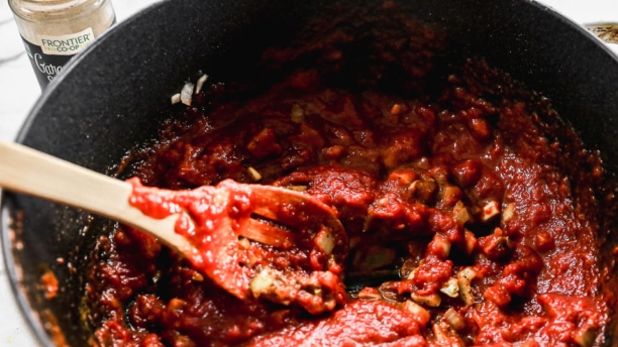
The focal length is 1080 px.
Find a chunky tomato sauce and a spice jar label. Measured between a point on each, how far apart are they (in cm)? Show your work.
Chunky tomato sauce: at (409, 283), depth ≈ 48.3 cm
Spice jar label: at (48, 59), depth ≈ 51.3 cm
Gap across the image ≈ 20.0 cm
Depth gap = 51.3 - 48.3 = 3.0 cm
Total distance = √(gap across the image² + depth gap²) = √(20.0² + 3.0²) = 20.2 cm
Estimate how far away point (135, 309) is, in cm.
45.5
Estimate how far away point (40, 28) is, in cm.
50.3
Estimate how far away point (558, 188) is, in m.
0.489
